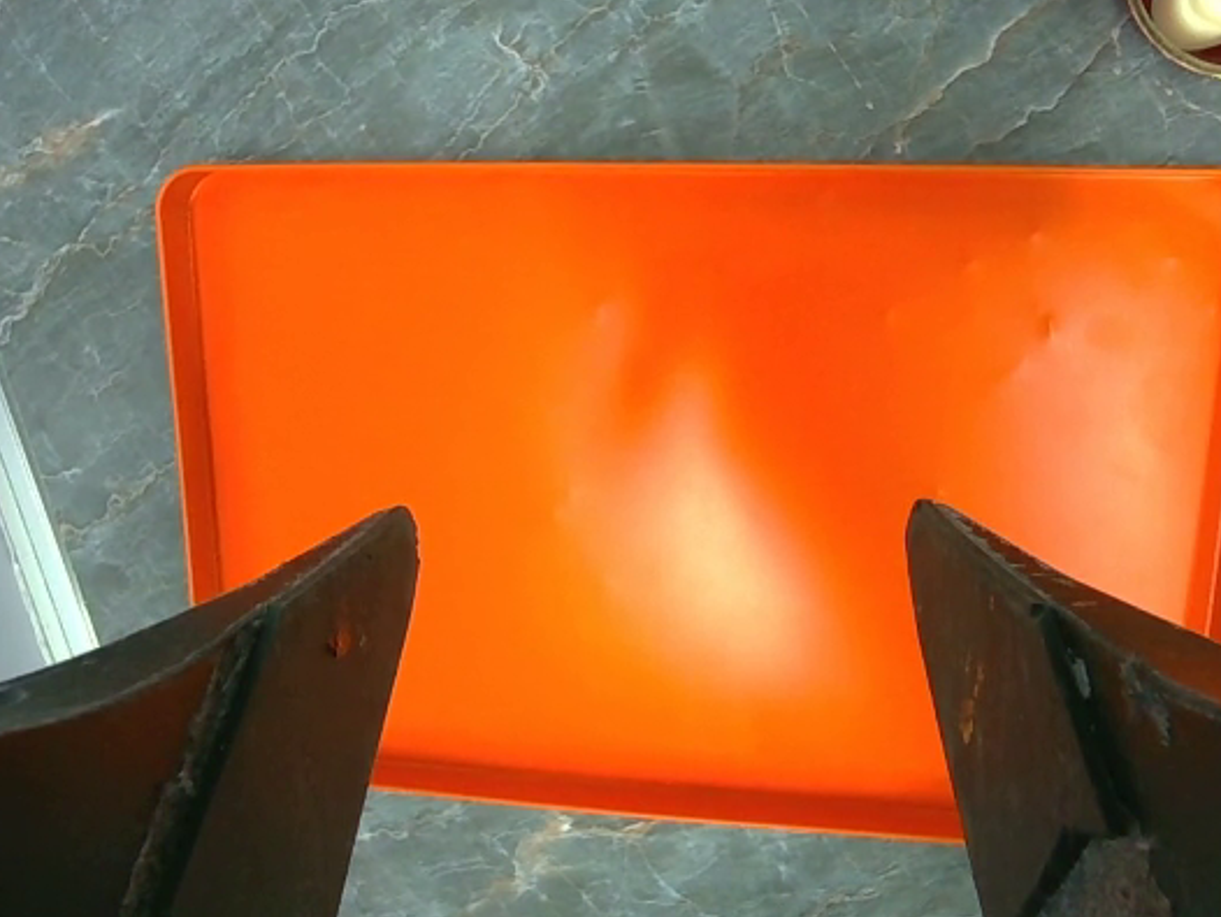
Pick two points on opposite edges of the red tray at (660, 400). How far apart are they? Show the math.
True span ≈ 20.5 cm
Opposite edges: (720, 821), (725, 169)
Apparent span = √((725 - 720)² + (821 - 169)²) = 652 px
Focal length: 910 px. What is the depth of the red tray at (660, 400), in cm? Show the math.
Depth = focal length × true span / apparent span = 910 × 20.5 / 652 = 28.6 cm
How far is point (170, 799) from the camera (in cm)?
7.6
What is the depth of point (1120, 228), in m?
0.252
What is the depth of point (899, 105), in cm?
25.5
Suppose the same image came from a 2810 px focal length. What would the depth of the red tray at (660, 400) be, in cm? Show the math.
Depth = focal length × true span / apparent span = 2810 × 20.5 / 652 = 88.4 cm
